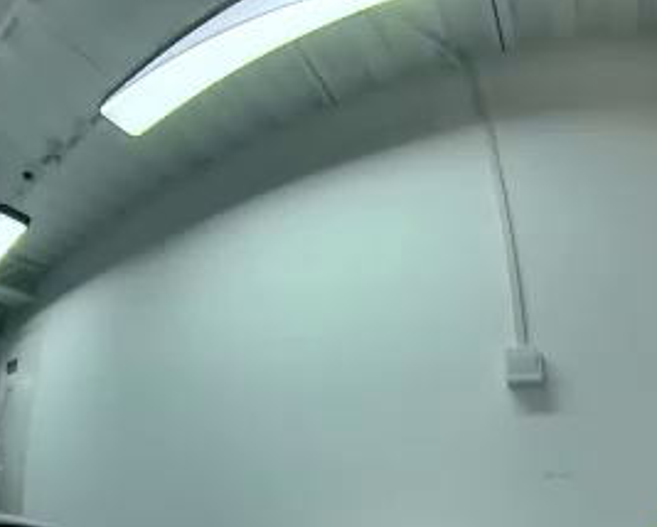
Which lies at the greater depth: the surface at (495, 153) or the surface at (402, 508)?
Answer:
surface at (495, 153)
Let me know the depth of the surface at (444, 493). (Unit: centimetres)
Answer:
73.7
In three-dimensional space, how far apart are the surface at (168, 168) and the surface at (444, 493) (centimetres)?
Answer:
203.5
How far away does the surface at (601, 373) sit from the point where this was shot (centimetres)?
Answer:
70.3
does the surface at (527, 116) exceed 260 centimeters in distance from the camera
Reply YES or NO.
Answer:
NO
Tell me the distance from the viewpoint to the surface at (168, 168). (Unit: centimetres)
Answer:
204.3
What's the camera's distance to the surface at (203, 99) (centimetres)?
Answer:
171.0
